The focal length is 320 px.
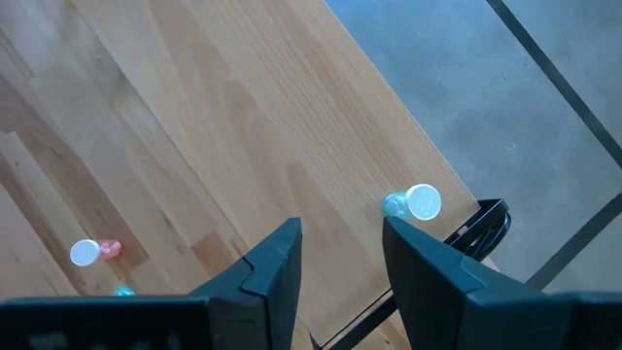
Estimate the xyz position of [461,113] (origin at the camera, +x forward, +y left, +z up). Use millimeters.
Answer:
(1381, -627, 277)

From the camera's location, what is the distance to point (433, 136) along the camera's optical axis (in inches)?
52.97

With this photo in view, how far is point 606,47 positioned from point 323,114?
2011 millimetres

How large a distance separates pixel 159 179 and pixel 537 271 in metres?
1.51

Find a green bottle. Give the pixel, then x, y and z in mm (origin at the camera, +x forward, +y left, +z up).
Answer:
(413,203), at (227, -68, -20)

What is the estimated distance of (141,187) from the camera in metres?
0.40

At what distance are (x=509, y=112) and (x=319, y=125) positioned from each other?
1441 mm

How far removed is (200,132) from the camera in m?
0.28

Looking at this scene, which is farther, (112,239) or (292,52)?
(112,239)

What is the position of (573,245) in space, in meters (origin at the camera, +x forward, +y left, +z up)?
(1.364, -1.114, -0.301)

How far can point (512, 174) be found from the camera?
1.37 metres

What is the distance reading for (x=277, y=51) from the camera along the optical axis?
0.30m

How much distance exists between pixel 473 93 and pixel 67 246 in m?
1.50

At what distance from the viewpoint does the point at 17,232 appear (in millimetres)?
374

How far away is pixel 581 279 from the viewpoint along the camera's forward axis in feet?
4.41

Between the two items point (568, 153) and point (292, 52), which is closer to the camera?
point (292, 52)

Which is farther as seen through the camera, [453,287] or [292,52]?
[292,52]

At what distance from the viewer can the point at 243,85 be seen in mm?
287
